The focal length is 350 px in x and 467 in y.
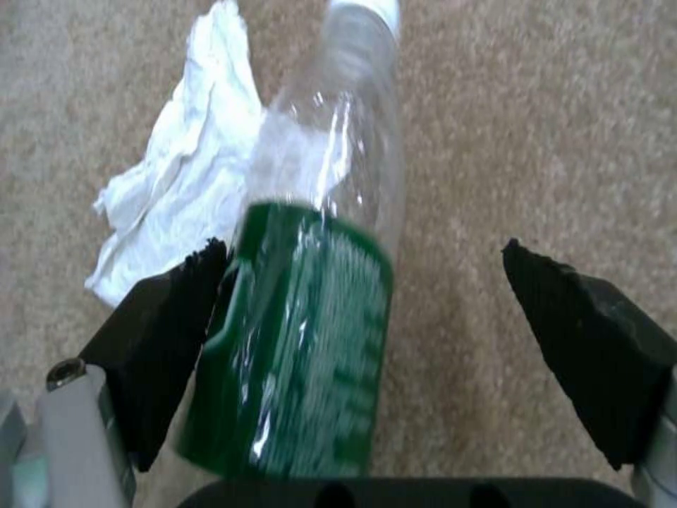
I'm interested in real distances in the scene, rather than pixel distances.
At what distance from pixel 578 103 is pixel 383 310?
0.434 feet

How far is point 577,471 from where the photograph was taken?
11.8 cm

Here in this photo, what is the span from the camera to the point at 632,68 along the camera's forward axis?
0.521 feet

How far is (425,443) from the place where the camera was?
12.5 centimetres

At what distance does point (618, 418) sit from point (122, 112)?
222 millimetres

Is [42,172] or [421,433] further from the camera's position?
[42,172]

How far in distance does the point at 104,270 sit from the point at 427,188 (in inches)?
5.65

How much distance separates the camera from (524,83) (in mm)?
162

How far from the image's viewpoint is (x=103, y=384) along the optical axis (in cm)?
6.7

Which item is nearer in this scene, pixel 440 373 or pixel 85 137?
pixel 440 373

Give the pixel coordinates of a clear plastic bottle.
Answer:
[317, 331]

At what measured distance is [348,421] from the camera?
84 millimetres

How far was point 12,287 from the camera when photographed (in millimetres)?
157

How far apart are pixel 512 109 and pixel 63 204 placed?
21.9 centimetres

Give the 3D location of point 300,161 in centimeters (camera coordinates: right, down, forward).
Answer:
(-1.1, -1.9, 9.4)

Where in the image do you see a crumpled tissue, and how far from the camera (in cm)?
[177, 190], 15.2 cm

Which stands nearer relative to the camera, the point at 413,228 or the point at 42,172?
the point at 413,228

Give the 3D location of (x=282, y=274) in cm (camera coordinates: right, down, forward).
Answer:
(-1.4, 0.4, 8.3)

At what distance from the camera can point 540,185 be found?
0.484 ft
